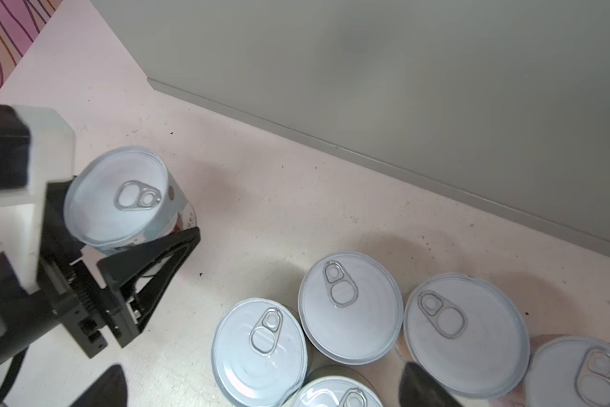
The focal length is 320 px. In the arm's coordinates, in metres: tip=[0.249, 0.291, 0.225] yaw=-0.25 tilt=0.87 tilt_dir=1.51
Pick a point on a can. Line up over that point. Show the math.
Can: pixel (350, 298)
Going straight down, the gripper lands at: (302, 355)
Error right in the picture ≈ 0.038 m
Error up in the picture ≈ 0.036 m
Picture right, in the arm's axes = (cos(yaw), sin(yaw)) = (cos(-0.25), sin(-0.25)) = (0.969, -0.247)
Picture up, in the arm's axes = (-sin(yaw), cos(yaw)) = (0.247, 0.969)
Move = error right × picture right + error up × picture up = 0.038 × (0.969, -0.247) + 0.036 × (0.247, 0.969) = (0.046, 0.025) m
Target = tip + move = (0.249, 0.291) + (0.046, 0.025) = (0.295, 0.316) m
Distance to move = √(0.046² + 0.025²) = 0.052 m
Lined up before the move (within 0.02 m)? 0.052 ≥ 0.02, so no
